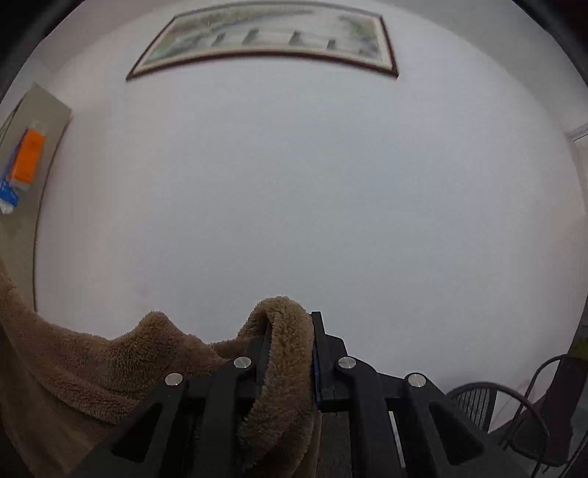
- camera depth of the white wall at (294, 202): 22.1 in
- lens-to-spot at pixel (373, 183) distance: 22.6 in
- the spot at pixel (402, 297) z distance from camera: 21.6 in
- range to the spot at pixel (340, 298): 21.5 in
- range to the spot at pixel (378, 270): 21.7 in
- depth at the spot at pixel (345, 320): 21.4 in
